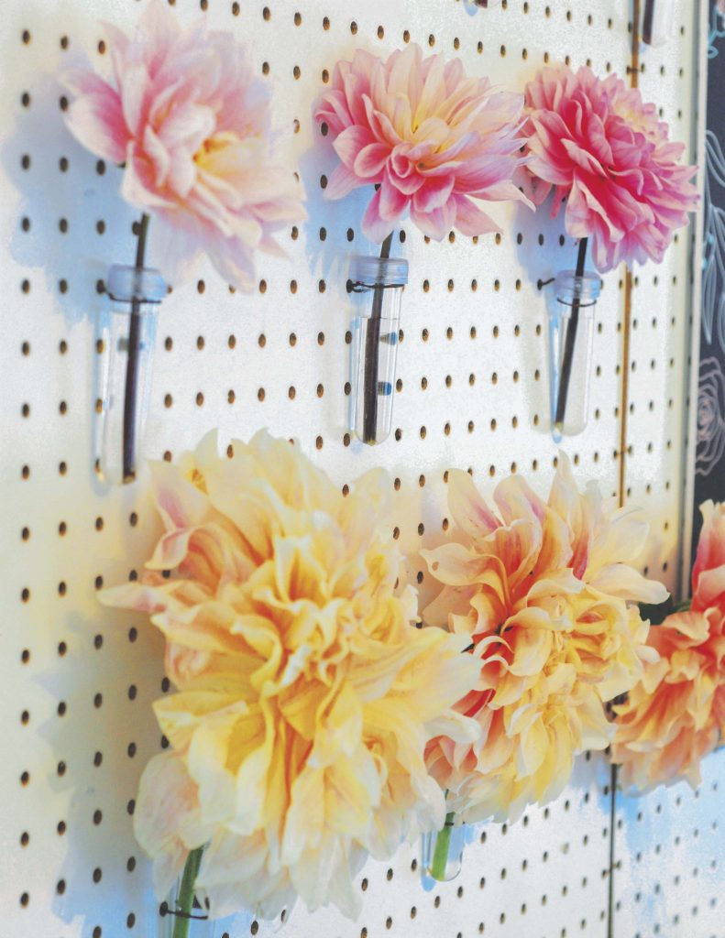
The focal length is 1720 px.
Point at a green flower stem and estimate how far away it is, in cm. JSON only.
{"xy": [443, 848], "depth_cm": 86.8}
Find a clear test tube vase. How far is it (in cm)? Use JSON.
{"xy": [126, 367], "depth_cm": 73.0}
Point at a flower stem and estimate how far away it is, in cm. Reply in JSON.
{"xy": [132, 362], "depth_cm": 72.9}
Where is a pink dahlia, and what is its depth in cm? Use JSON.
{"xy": [421, 141], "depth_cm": 77.3}
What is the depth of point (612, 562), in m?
0.869
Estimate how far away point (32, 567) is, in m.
0.727
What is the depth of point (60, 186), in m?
0.722
